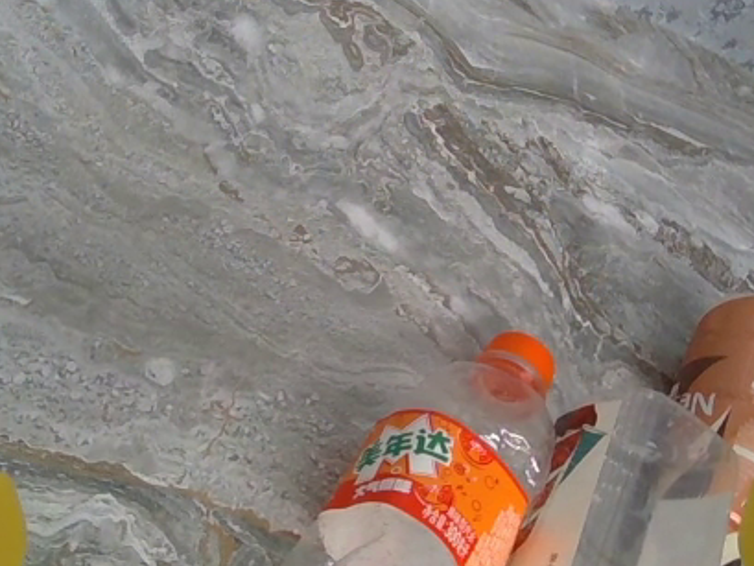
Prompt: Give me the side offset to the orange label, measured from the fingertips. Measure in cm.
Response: Right: 1.4 centimeters.

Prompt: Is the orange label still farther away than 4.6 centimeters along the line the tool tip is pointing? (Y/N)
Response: Y.

